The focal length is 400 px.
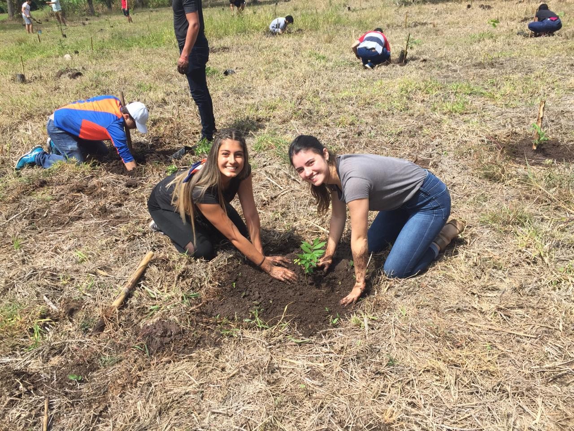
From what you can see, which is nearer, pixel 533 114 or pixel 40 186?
pixel 40 186

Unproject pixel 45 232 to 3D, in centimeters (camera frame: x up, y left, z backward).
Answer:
(-16, 223, -366)

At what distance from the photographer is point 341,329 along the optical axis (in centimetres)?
262

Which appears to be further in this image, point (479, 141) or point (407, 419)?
point (479, 141)

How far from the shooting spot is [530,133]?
4.86 m

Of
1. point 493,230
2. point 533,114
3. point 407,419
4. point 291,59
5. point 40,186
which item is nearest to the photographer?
point 407,419

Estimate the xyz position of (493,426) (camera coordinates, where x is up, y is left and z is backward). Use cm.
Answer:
(-107, -105, -202)

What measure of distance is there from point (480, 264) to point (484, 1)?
52.0 feet

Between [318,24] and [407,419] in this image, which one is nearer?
[407,419]

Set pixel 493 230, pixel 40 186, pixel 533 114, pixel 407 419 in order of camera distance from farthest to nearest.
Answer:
1. pixel 533 114
2. pixel 40 186
3. pixel 493 230
4. pixel 407 419

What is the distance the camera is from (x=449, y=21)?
1206 centimetres

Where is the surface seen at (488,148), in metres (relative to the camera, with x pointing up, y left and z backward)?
(0.77, -2.31, -4.54)

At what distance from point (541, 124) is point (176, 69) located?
695cm

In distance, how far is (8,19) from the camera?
2391 cm

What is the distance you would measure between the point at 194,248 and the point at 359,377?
1.63 meters

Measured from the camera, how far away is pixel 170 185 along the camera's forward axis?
10.4 feet

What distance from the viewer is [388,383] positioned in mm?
2271

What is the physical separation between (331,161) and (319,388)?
4.49ft

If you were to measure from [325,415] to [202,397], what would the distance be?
706 mm

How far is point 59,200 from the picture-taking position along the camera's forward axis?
4.10m

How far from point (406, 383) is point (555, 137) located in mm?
3930

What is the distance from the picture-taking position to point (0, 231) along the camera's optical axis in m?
3.65

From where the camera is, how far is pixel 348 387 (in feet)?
7.47
